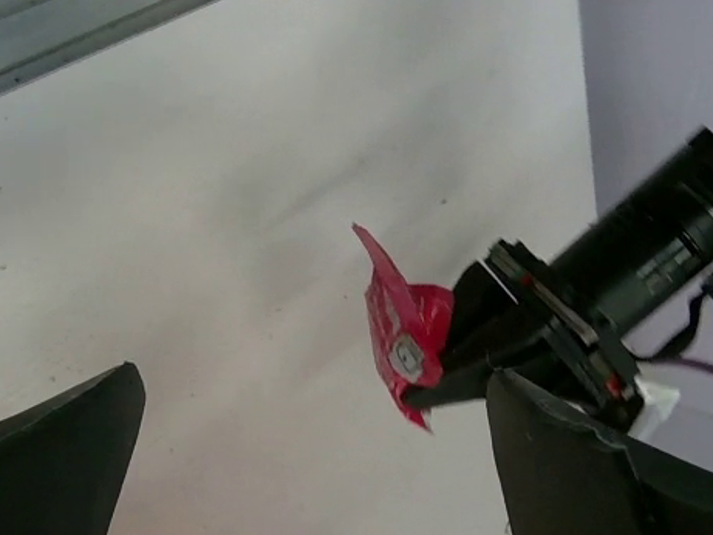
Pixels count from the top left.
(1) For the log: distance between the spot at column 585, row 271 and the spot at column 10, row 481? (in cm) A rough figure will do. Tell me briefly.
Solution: Best guess: 28 centimetres.
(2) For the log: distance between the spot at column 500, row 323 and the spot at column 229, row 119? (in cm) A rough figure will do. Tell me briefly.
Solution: Best guess: 20 centimetres.
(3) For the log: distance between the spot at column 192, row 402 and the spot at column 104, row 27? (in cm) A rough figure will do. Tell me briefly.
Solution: Best guess: 22 centimetres.
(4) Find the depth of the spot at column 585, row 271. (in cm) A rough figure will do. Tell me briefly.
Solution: About 31 centimetres from the camera.
